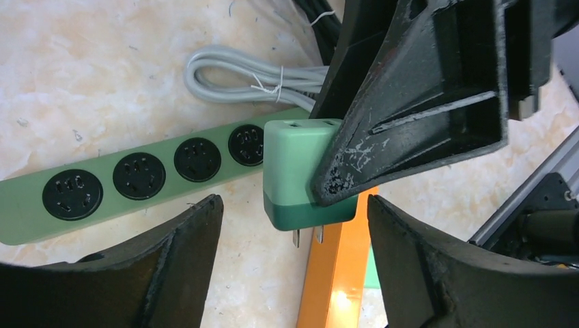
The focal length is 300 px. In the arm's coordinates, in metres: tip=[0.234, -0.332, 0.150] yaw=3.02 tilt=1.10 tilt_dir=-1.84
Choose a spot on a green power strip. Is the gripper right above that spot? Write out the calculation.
Green power strip: at (137, 178)
Going straight down, the gripper lands at: (294, 202)
Offset right in the picture ≈ -0.094 m
Offset up in the picture ≈ 0.023 m
Picture right, in the arm's axes = (cos(yaw), sin(yaw)) = (cos(3.02), sin(3.02)) = (-0.993, 0.121)
Picture up, in the arm's axes = (-sin(yaw), cos(yaw)) = (-0.121, -0.993)
Move = offset right × picture right + offset up × picture up = -0.094 × (-0.993, 0.121) + 0.023 × (-0.121, -0.993) = (0.091, -0.034) m
Goal = tip + move = (0.234, -0.332) + (0.091, -0.034) = (0.325, -0.366) m
Distance to move = √(0.091² + (-0.034)²) = 0.097 m
Lined up (within 0.02 m)? 0.097 ≥ 0.02, so no
